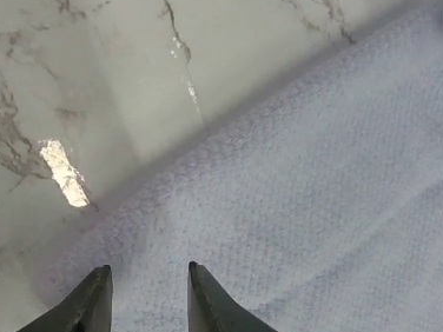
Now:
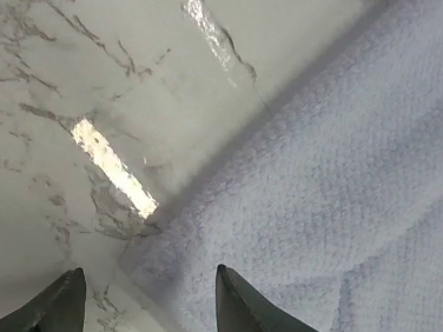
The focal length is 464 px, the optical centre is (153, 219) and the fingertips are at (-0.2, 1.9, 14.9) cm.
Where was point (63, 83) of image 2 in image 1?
out of view
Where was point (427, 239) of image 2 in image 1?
[334, 290]
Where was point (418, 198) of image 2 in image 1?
[324, 244]
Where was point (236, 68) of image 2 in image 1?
[171, 43]
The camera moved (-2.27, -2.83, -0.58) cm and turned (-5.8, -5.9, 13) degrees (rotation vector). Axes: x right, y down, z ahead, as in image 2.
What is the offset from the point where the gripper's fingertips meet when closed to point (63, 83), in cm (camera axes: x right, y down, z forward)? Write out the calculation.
In image 1: out of view, so can't triangulate
Estimated depth ≈ 14.0 cm
Right of the camera = (x − centre x) × depth / focal length = (63 − 153) × 14.0 / 464 = -2.7 cm
Down from the camera = (y − centre y) × depth / focal length = (83 − 219) × 14.0 / 464 = -4.1 cm
Offset = (right, down, depth) − fingertips = (-2.7, -4.1, 14.0) − (-0.2, 1.9, 14.9) = (-2.5, -6.0, -0.9) cm
Is that point where the fingertips would close? no
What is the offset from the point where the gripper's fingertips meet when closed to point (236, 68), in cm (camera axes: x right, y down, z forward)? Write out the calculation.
In image 1: (171, 43)
Lens distortion: small
Corrected for the turn = (171, 43) rotated by (5.8, 5.9, -13) degrees = (173, -19)
Parallax in y = -19 − 68 = -87 px
Pixels from centre = -19 − 219 = -238 px
Depth = (focal length × move down − pixels from centre × move ahead) / parallax = (464 × (-2.83) − (-238) × (-0.58)) / (-87) = (-1313.12 − 138.04) / (-87) = -1451.16 / (-87) = 16.7 cm
Right of the camera = (x − centre x) × depth / focal length = (236 − 153) × 16.7 / 464 = 3.0 cm
Down from the camera = (y − centre y) × depth / focal length = (68 − 219) × 16.7 / 464 = -5.4 cm
Offset = (right, down, depth) − fingertips = (3.0, -5.4, 16.7) − (-0.2, 1.9, 14.9) = (3.2, -7.3, 1.8) cm
Is that point where the fingertips would close? no
